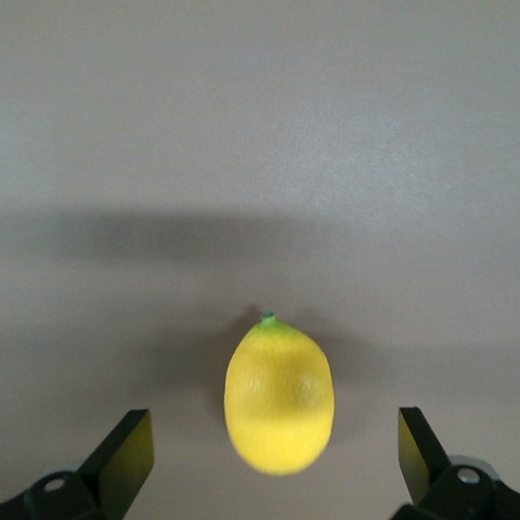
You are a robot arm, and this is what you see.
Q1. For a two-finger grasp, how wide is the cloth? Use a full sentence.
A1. I don't see the cloth anywhere in the frame.

Q2. Where in the image can you see a lemon?
A2. (x=280, y=395)

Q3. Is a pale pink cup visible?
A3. No.

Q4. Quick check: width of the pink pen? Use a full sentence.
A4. No pink pen in view, so I can't say.

